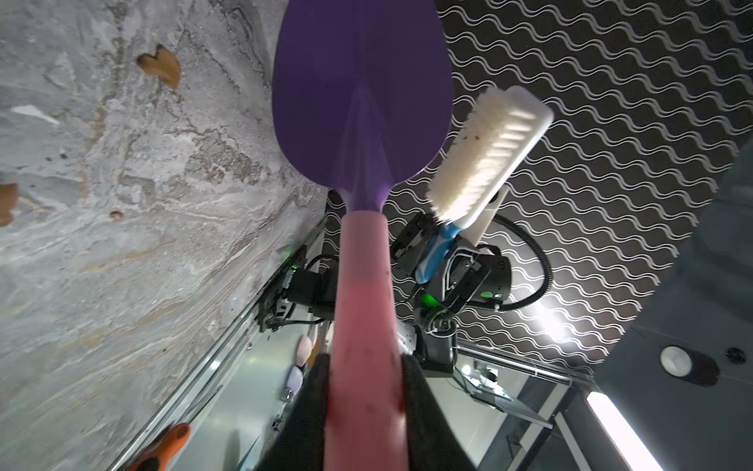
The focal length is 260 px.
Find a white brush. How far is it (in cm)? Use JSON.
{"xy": [488, 150], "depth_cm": 15.1}
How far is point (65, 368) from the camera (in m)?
0.152
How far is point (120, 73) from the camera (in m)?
0.143
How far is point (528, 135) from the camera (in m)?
0.146
